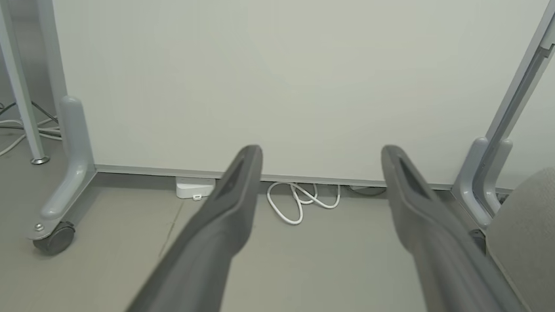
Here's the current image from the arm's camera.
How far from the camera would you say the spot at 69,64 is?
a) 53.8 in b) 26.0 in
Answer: b
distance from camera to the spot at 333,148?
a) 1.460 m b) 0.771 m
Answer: b
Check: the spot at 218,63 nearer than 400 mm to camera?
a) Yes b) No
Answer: b
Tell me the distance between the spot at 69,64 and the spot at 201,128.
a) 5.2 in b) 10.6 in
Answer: b
